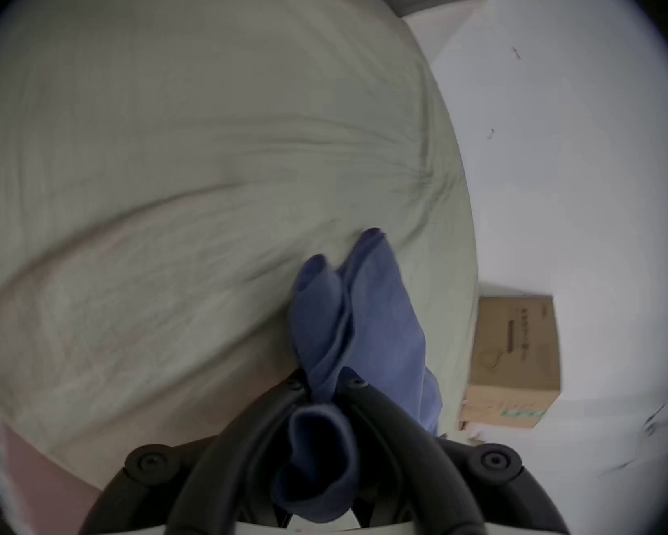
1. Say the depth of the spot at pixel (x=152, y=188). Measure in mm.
I'd say 54 mm.
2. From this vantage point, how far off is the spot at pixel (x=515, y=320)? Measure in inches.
The spot at pixel (x=515, y=320) sits about 39.4 in away.
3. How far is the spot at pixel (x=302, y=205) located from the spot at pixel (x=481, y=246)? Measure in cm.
Roughly 126.7 cm in a straight line.
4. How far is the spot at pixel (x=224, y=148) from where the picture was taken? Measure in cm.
About 7.3 cm from the camera.
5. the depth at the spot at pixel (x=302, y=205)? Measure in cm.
Approximately 10.5 cm.
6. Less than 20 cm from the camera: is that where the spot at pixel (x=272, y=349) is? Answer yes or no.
yes
